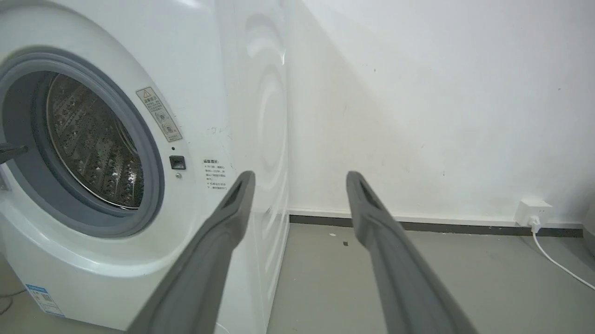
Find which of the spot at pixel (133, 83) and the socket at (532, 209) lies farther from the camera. the socket at (532, 209)
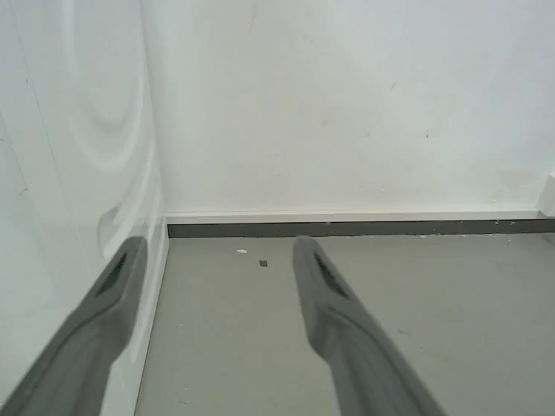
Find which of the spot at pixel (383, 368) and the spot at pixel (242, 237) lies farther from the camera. the spot at pixel (242, 237)
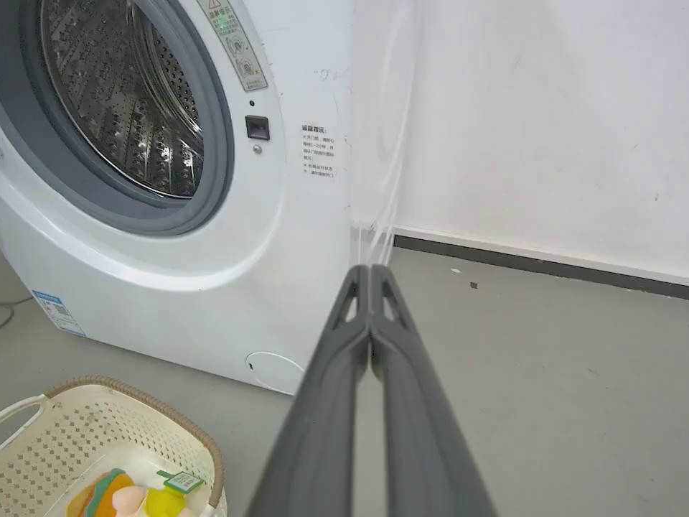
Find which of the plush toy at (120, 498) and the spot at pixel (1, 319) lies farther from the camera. the spot at pixel (1, 319)
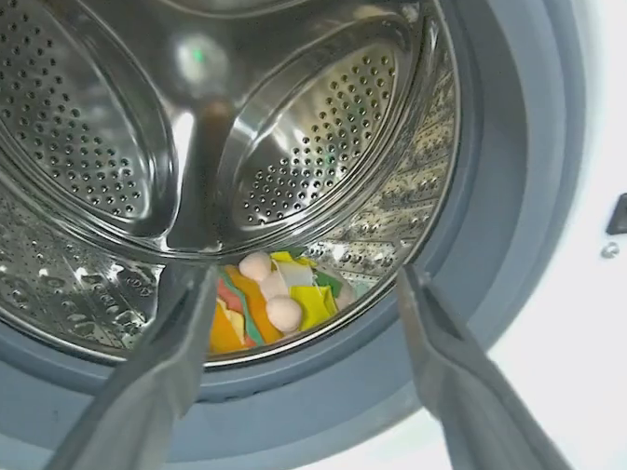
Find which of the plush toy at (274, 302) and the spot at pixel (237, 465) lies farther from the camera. the plush toy at (274, 302)
